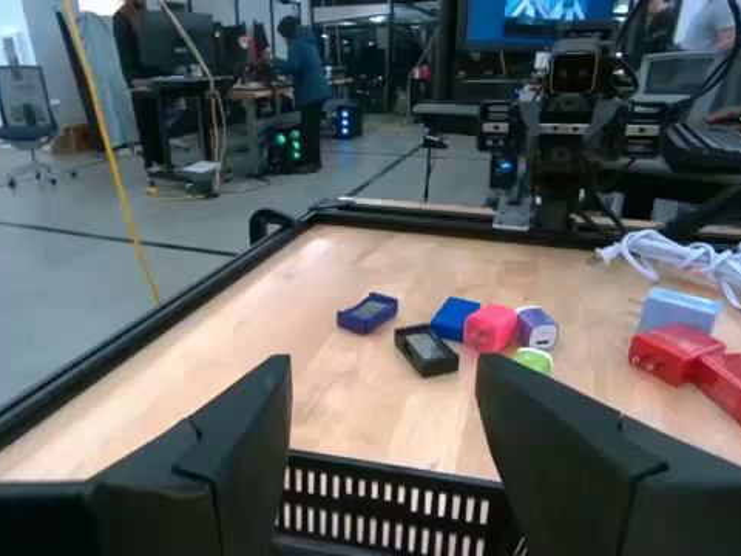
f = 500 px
Q: If the camera were level and pointing due north, would the plug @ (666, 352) be toward the west or east?
A: east
Q: Which direction, right or left as seen by the camera, moves the plug horizontally farther from the red block @ (491, 323)?
A: right
Q: When the gripper slides sideways to push the blue block @ (673, 308), which side of the gripper trails, right or left, from the camera's view?
A: left
Q: Which half of the photo could you skip when looking for the blue block @ (673, 308), right or left?
A: left
